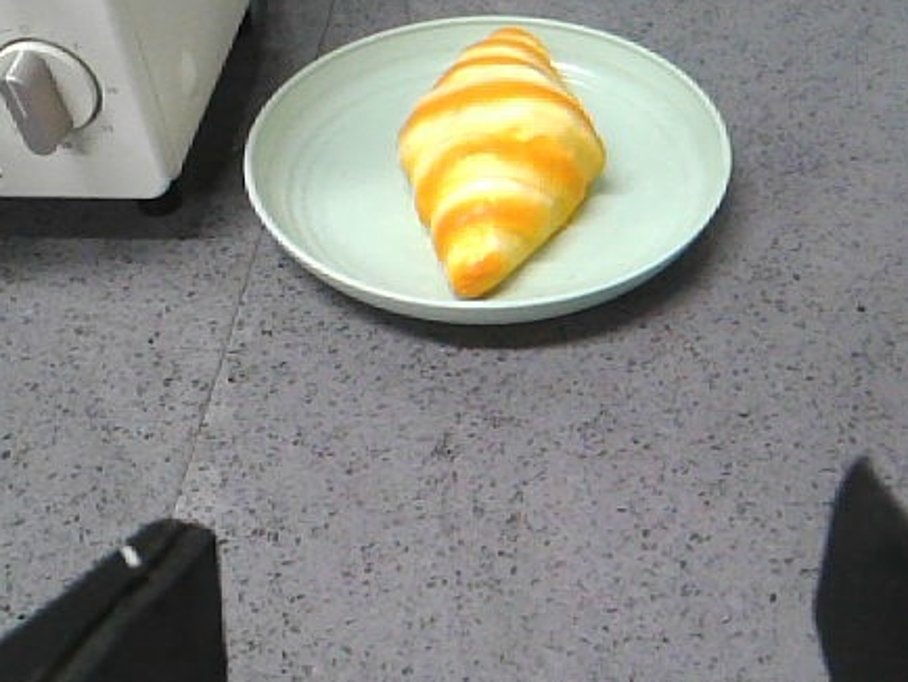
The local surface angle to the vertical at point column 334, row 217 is 85 deg.
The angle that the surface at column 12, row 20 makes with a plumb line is 3 deg.
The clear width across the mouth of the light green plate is 7.3 inches.
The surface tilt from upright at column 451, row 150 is 57 deg.
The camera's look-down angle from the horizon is 47 deg.
